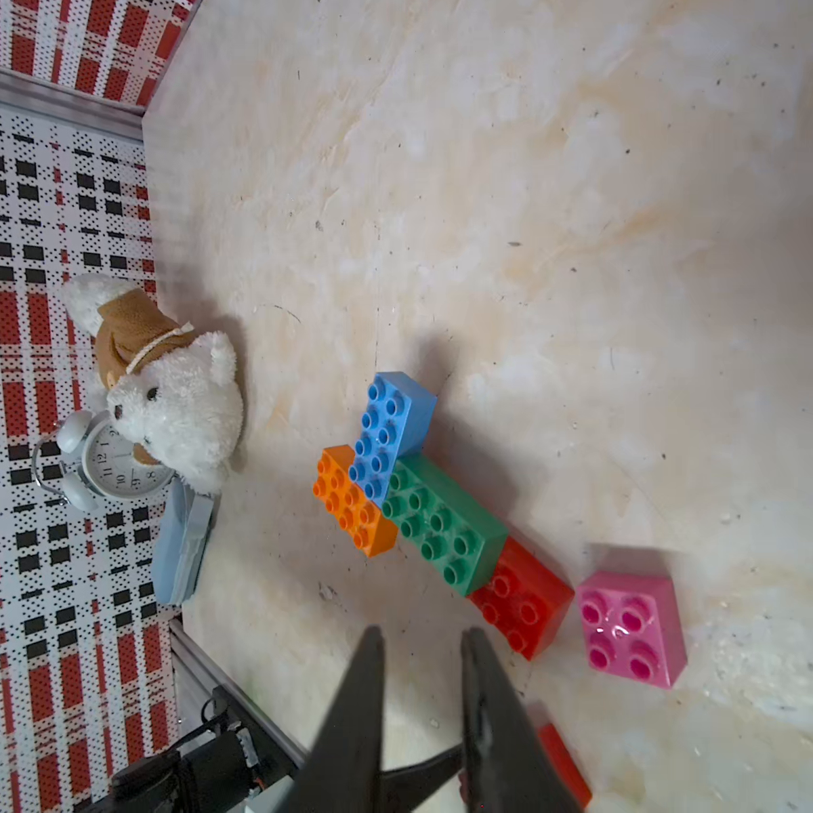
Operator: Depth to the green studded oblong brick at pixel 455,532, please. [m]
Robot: 0.214 m.
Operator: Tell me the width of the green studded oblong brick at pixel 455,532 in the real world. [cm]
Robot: 3.5 cm.
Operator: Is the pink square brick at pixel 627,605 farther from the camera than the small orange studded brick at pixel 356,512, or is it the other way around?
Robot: The small orange studded brick.
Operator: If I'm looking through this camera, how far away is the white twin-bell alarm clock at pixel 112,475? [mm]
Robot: 557 mm.
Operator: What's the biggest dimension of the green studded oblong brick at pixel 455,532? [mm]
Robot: 67 mm.
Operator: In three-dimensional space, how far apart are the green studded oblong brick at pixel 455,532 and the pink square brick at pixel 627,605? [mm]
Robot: 75 mm.
